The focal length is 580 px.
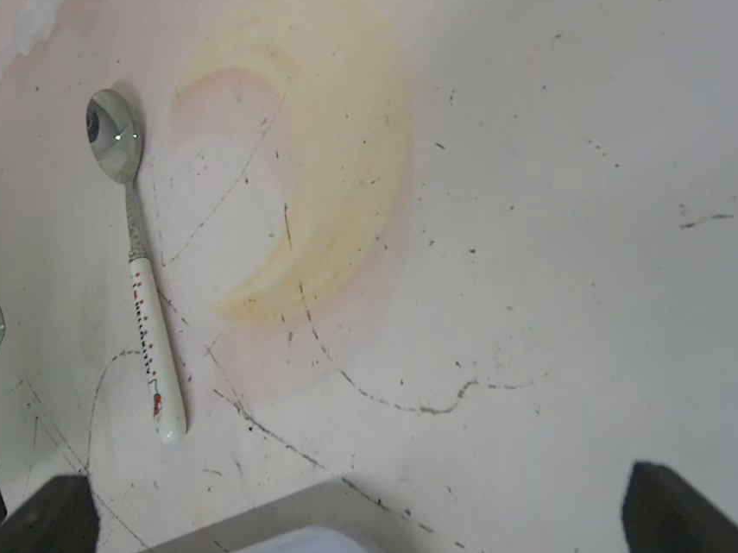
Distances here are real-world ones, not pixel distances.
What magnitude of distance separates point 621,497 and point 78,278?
0.945ft

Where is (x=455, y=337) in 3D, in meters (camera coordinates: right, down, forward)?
(0.029, 0.018, 0.204)

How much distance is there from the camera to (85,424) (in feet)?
1.032

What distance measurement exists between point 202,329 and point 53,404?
12.3 centimetres

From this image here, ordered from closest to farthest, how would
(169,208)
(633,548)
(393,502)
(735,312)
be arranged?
(633,548) < (735,312) < (393,502) < (169,208)

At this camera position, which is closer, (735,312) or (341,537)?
(735,312)

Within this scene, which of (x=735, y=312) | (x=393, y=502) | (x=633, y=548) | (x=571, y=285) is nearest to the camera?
(x=633, y=548)

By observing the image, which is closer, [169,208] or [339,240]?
[339,240]

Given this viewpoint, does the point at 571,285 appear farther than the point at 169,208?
No

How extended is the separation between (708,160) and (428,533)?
139 mm

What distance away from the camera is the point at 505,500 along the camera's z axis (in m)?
0.193

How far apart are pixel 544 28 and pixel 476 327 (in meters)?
0.098

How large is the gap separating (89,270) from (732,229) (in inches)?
11.98

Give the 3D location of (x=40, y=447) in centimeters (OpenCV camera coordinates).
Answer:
(-18.2, 8.5, 33.5)

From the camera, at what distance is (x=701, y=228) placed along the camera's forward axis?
6.52 inches

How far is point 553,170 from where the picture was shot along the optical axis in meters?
0.188

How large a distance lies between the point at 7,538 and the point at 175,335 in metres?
0.203

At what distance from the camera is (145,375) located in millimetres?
291

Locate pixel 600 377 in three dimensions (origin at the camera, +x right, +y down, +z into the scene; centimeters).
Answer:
(6.7, 2.6, 17.9)

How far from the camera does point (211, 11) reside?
0.940 feet

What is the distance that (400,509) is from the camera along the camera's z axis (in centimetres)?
21.2

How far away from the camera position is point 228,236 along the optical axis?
0.876 ft

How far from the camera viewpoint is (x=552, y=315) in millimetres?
187
